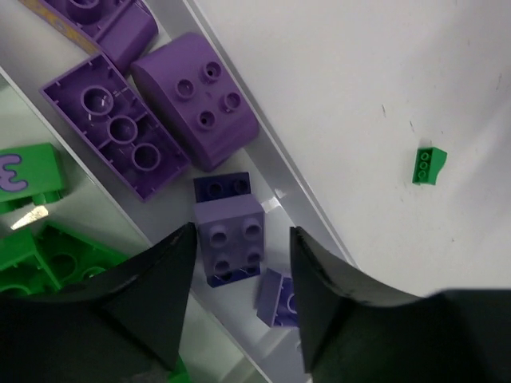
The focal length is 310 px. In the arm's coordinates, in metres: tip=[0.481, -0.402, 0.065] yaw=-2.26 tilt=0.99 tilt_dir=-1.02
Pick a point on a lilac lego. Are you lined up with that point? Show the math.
Lilac lego: pixel (231, 239)
Going straight down, the gripper lands at: (242, 230)
Error right in the picture ≈ -0.003 m
Error up in the picture ≈ -0.005 m
Picture right, in the arm's axes = (cos(yaw), sin(yaw)) = (cos(-2.26), sin(-2.26)) = (-0.636, -0.772)
Picture up, in the arm's axes = (-sin(yaw), cos(yaw)) = (0.772, -0.636)
Move = error right × picture right + error up × picture up = -0.003 × (-0.636, -0.772) + (-0.005) × (0.772, -0.636) = (-0.002, 0.005) m
Goal = tip + move = (0.481, -0.402) + (-0.002, 0.005) = (0.479, -0.397) m
Length of the move = √((-0.002)² + 0.005²) = 0.005 m
Lined up (within 0.02 m)? 0.005 < 0.02, so yes
